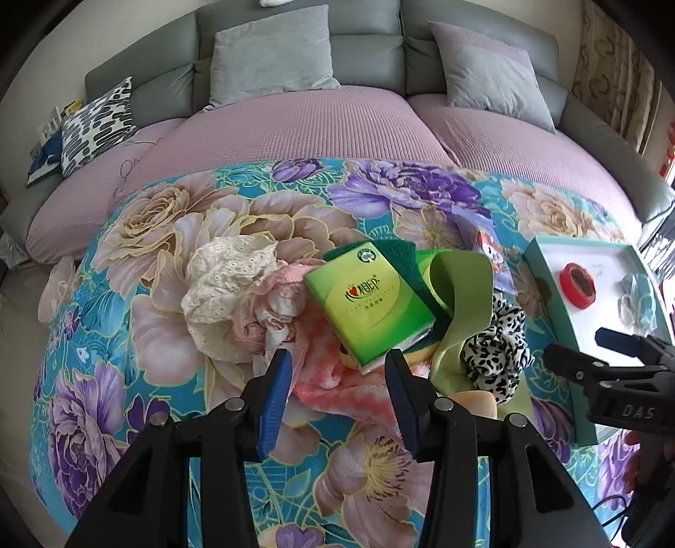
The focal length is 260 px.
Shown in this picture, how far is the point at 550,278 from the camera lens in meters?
0.195

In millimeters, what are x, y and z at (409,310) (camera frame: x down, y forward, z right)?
(11, 136, 39)

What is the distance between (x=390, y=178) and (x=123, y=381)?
386 millimetres

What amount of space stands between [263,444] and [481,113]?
2.645 feet

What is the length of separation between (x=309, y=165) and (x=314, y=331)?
0.266 meters

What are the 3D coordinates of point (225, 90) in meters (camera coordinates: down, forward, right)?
(-0.580, 0.533, -0.321)

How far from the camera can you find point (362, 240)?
255 mm

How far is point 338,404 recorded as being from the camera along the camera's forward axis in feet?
0.504

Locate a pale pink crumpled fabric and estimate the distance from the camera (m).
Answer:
(270,316), 0.155 m

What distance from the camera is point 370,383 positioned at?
161 millimetres

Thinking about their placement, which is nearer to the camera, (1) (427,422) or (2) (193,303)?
(1) (427,422)

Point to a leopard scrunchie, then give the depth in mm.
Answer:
(493, 350), 161 mm

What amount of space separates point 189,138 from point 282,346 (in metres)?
0.587

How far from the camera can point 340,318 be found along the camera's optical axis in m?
0.138

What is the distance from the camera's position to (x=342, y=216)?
274mm

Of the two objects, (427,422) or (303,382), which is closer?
(427,422)

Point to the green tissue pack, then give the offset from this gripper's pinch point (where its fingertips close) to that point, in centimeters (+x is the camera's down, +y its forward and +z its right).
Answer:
[369, 310], offset (-2.4, 0.5, 1.7)

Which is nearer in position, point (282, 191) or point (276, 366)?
point (276, 366)

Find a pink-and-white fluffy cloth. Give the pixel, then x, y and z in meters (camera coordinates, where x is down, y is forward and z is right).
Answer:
[337,379], at (0.059, 0.165, 0.001)

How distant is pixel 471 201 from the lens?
0.287 metres

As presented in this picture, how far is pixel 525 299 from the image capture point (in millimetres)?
211

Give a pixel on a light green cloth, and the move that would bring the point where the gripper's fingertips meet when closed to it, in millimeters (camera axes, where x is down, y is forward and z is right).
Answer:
[459,295], offset (-32, -4, 65)
